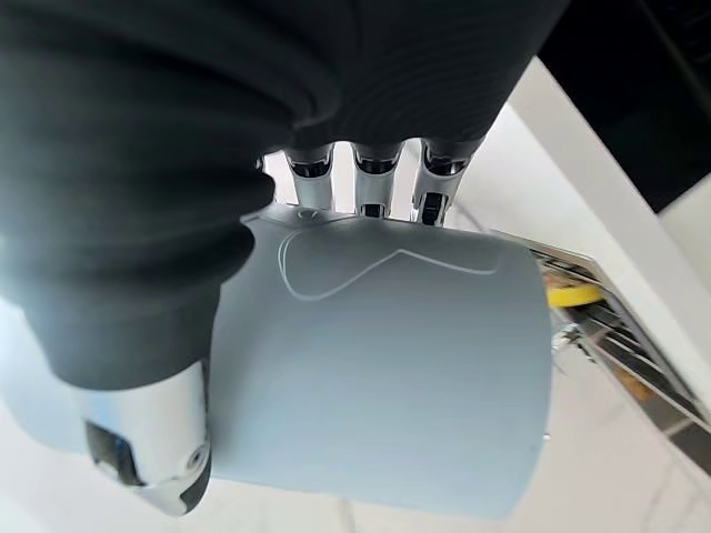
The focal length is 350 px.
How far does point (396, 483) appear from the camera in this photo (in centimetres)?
9.7

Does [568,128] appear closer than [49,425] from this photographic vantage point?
No

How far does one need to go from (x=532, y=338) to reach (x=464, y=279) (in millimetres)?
23

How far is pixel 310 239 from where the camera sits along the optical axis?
0.103m

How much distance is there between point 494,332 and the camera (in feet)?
0.302

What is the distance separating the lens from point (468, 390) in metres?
0.089

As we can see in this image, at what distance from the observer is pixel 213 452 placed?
3.71 inches

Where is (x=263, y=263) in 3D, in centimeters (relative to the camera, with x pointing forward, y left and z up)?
(9.8, 2.1, 0.6)

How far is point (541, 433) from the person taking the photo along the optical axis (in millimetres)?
87

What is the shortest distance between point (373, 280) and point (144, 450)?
0.210 ft

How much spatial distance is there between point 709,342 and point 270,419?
0.468 meters

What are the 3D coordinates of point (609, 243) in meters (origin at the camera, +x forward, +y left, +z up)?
(0.337, -0.259, 0.038)

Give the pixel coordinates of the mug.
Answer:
[388,376]

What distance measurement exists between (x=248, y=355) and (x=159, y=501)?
0.036 m

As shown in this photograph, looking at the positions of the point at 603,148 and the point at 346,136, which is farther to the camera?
the point at 603,148

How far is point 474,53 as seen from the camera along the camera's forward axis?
0.060m

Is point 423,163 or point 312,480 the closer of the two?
point 312,480

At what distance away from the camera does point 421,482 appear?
9.5cm
